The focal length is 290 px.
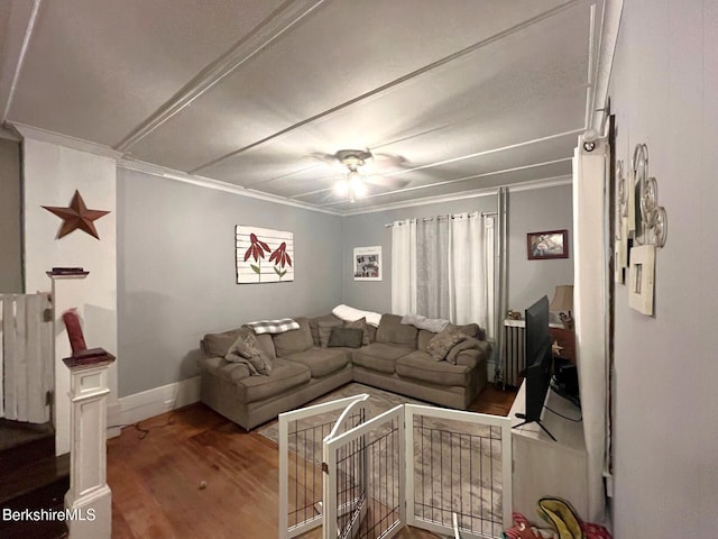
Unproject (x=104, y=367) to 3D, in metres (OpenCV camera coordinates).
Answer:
(-1.42, 0.55, 1.65)

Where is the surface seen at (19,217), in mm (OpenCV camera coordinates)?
(-2712, -417, 2355)

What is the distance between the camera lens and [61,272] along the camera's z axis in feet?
5.84

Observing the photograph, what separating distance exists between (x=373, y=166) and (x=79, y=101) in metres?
2.26

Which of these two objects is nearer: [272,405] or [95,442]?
[95,442]

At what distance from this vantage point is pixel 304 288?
4730mm

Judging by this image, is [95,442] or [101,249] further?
[101,249]

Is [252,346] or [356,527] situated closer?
[356,527]

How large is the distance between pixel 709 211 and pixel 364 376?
3706 millimetres

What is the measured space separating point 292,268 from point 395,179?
6.82ft

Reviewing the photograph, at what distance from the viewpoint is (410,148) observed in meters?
2.59

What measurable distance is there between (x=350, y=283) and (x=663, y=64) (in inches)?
188

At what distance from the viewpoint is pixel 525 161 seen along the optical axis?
292 cm

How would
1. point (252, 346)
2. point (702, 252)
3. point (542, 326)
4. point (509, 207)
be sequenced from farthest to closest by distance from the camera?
point (509, 207) → point (252, 346) → point (542, 326) → point (702, 252)

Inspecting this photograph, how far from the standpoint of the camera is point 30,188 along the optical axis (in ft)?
7.57

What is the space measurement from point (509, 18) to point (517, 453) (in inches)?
83.4

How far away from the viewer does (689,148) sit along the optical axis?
0.54 metres

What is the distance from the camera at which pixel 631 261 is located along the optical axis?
956mm

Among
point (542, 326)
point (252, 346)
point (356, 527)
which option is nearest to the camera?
point (356, 527)

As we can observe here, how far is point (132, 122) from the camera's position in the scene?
2.18 metres

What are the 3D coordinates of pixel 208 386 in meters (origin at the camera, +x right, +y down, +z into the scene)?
(-1.63, 1.26, 3.18)

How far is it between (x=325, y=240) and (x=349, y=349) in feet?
6.48

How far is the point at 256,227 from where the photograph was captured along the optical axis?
404cm
